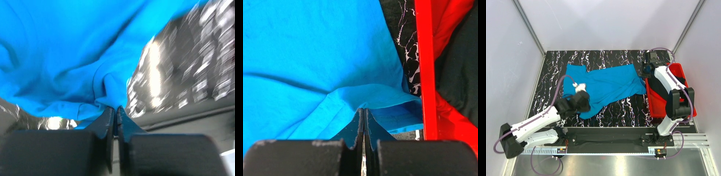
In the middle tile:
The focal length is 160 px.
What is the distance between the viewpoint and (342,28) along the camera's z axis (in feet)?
0.813

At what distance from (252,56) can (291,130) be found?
161 millimetres

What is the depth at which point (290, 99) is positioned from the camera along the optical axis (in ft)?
1.022

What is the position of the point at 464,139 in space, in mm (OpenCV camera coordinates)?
(162, 79, 240)

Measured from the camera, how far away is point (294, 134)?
0.310 m

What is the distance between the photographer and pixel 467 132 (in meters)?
0.224

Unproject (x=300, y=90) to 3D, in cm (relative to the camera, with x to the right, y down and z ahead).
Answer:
(-10.9, 0.5, 29.6)

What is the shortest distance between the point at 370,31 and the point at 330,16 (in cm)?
6.7

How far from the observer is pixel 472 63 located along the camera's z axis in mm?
168

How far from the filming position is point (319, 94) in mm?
287

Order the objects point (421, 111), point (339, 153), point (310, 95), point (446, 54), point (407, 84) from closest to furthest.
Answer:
point (339, 153), point (446, 54), point (421, 111), point (407, 84), point (310, 95)

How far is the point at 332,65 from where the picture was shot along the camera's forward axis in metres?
0.269

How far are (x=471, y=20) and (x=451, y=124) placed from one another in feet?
0.474

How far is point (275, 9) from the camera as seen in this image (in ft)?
0.883

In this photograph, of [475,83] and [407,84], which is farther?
[407,84]

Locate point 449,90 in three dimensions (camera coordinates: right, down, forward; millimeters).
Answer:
(94, 2, 166)

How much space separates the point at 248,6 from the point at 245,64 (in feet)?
0.340

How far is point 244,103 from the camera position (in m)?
0.349

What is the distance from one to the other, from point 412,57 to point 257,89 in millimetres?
305

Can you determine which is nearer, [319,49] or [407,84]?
[407,84]

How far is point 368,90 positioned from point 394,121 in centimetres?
5.7

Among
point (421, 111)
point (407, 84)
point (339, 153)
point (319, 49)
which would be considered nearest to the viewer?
point (339, 153)

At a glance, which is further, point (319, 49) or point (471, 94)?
point (319, 49)
